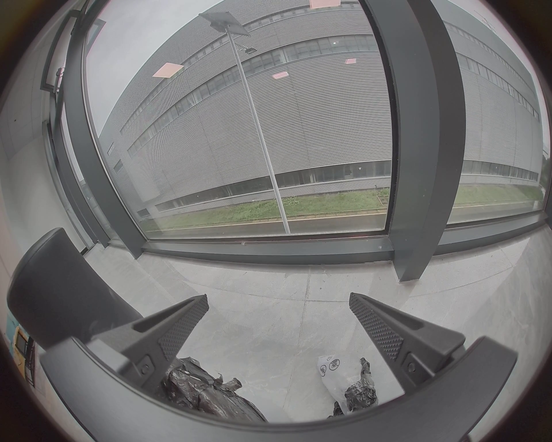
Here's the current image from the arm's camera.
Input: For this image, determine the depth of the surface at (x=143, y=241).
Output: I'd estimate 0.866 metres.
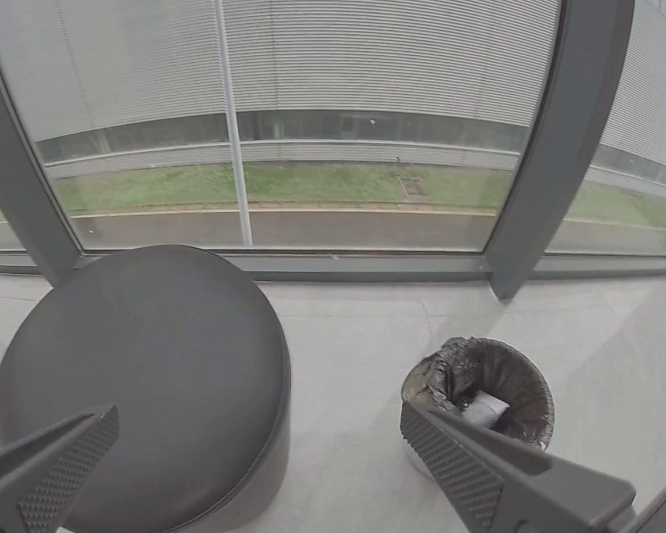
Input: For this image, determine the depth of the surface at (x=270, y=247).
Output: I'd estimate 0.920 metres.
